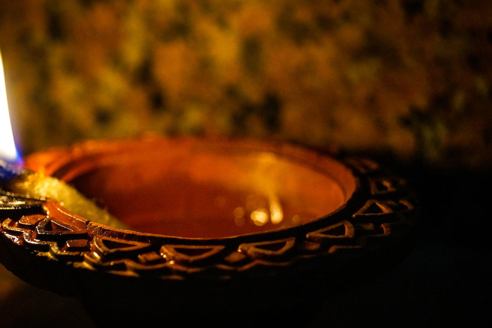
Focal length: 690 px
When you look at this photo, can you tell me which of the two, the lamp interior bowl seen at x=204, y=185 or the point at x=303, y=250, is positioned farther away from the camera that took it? The lamp interior bowl seen at x=204, y=185
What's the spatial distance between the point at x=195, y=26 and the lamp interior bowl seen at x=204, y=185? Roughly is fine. 5 cm
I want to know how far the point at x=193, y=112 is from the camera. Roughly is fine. 18 cm
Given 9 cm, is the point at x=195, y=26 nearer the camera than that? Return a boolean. False
